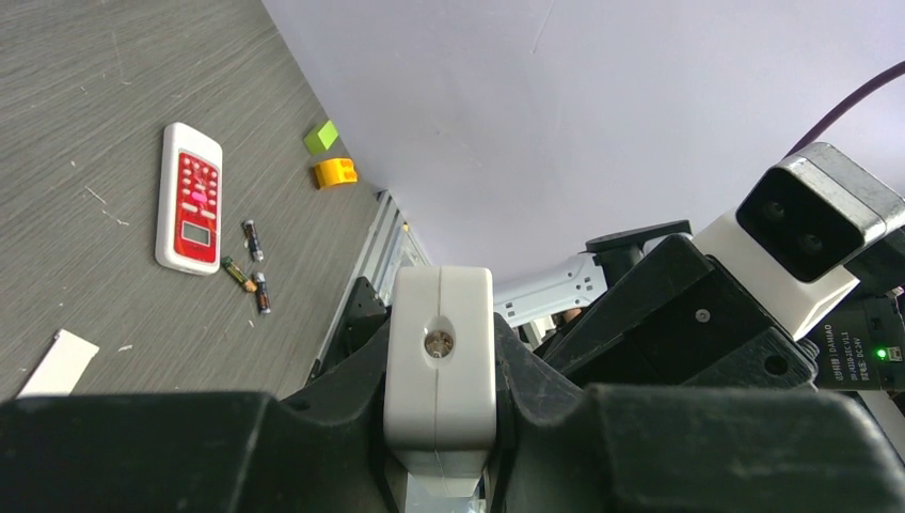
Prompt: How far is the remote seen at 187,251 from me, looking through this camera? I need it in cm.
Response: 38.2

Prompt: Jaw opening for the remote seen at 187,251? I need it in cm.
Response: 5.3

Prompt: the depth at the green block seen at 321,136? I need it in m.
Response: 0.613

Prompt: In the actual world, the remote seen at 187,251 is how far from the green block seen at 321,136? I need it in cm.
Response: 28.3

